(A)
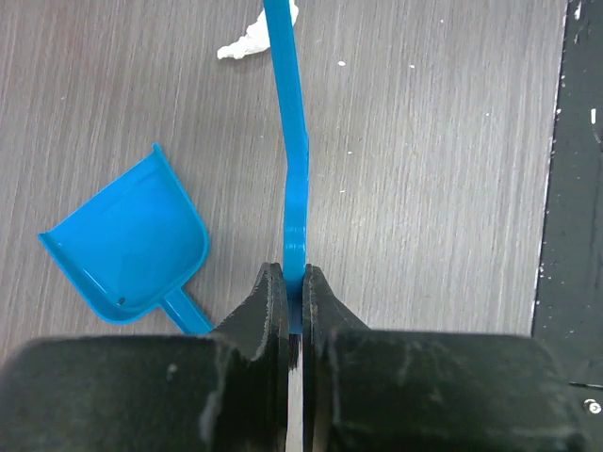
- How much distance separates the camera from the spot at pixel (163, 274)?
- The depth is 31.8cm.
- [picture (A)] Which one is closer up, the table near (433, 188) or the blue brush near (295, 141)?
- The blue brush is closest.
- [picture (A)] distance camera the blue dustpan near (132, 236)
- Maybe 32.0cm.
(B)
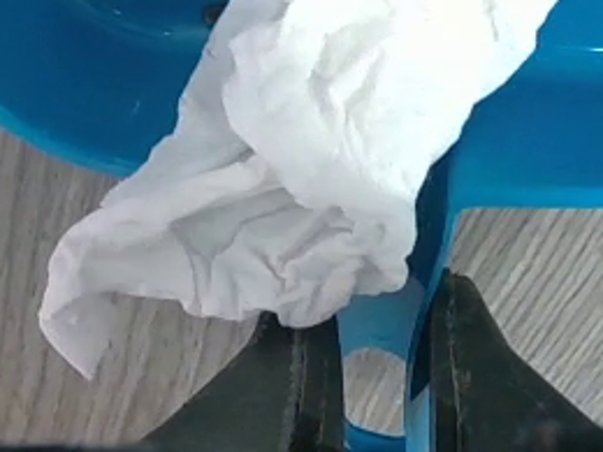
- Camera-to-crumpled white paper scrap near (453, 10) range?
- Its depth is about 9.6cm.
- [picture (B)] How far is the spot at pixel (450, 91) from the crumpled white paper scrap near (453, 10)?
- It comes to 0.9cm.
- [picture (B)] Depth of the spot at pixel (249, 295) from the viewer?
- Estimated at 11.1cm.
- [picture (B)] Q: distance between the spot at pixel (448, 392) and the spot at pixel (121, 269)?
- About 4.2cm apart.
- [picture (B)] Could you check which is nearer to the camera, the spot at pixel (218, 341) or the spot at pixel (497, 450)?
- Pretty sure it's the spot at pixel (497, 450).
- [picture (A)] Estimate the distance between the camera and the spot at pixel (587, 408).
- I'd say 30.0cm.
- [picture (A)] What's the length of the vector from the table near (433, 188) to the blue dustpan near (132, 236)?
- Approximately 26.4cm.
